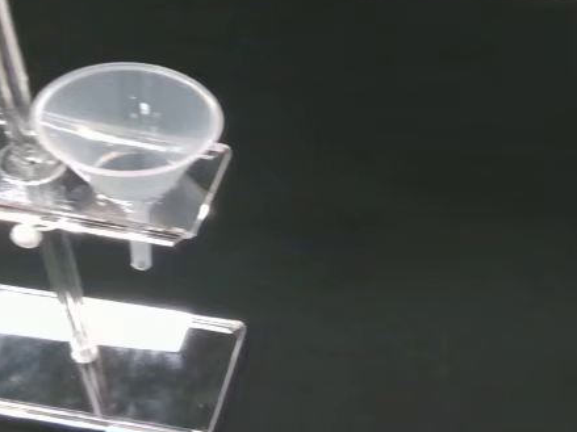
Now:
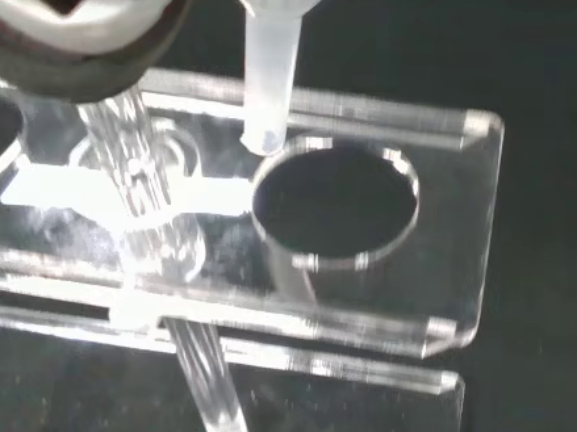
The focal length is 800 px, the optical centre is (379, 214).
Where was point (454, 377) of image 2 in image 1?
[239, 324]
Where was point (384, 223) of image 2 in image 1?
[208, 231]
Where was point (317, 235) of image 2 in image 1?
hidden
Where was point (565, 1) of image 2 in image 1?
[357, 96]
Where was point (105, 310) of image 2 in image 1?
[7, 278]
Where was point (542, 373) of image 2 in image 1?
[296, 321]
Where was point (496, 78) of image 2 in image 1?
[300, 143]
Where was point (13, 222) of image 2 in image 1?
out of view
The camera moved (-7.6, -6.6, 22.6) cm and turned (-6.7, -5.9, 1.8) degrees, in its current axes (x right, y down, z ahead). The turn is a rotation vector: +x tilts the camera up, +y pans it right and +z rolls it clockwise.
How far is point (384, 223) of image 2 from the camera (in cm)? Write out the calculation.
Same point in image 1: (208, 231)
Lens distortion: small
With the camera's turn undone = (208, 231) rotated by (6.7, 5.9, -1.8) degrees = (291, 142)
Shift in x = 291 - 384 = -93 px
Pixels from centre = 291 - 379 = -88 px
Depth = (focal length * move right - pixels from centre * move ahead) / shift = (800 * (-7.6) - (-88) * 22.6) / (-93) = (-6080 - (-1988.8)) / (-93) = -4091.2 / (-93) = 44.0 cm
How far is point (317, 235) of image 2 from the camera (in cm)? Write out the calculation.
Same point in image 1: hidden, so can't triangulate
Depth ≈ 44.0 cm
